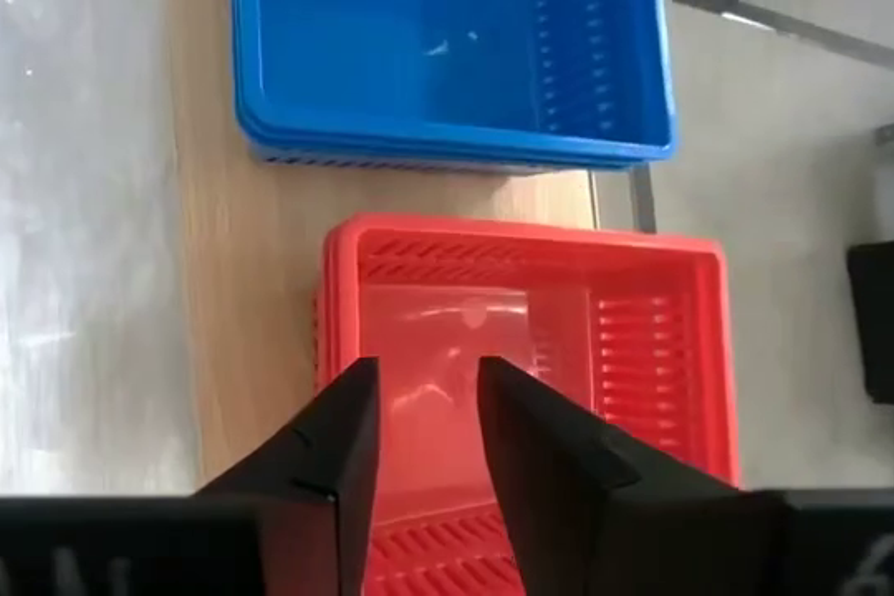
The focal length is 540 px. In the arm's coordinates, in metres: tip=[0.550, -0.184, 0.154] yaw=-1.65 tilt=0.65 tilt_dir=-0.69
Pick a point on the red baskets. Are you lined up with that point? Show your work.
Red baskets: at (527, 315)
Spot straight below the gripper: (306, 385)
Offset right in the image ≈ 0.107 m
Offset up in the image ≈ 0.034 m
Image right, in the arm's axes = (cos(yaw), sin(yaw)) = (cos(-1.65), sin(-1.65)) = (-0.079, -0.997)
Image up, in the arm's axes = (-sin(yaw), cos(yaw)) = (0.997, -0.079)
Move = offset right * image right + offset up * image up = 0.107 * (-0.079, -0.997) + 0.034 * (0.997, -0.079) = (0.025, -0.109) m
Target = tip + move = (0.550, -0.184) + (0.025, -0.109) = (0.575, -0.293) m
Distance to move = sqrt(0.025^2 + (-0.109)^2) = 0.112 m
Lined up (within 0.02 m)? 0.112 >= 0.02, so no
